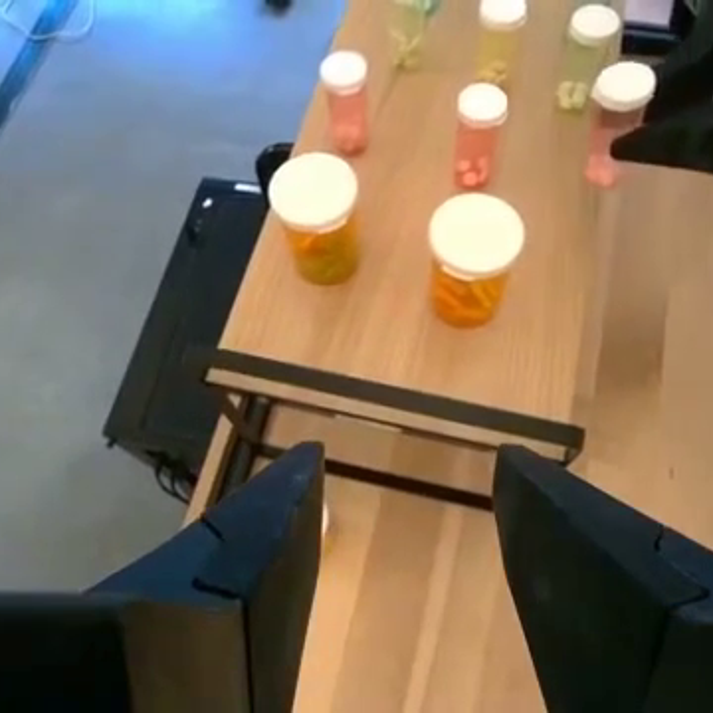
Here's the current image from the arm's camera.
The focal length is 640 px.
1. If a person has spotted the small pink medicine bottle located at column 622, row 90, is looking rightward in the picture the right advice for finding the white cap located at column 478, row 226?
no
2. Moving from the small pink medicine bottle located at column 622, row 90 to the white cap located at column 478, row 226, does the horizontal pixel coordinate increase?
no
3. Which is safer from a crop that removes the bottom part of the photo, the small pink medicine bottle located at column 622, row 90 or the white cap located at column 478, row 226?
the small pink medicine bottle
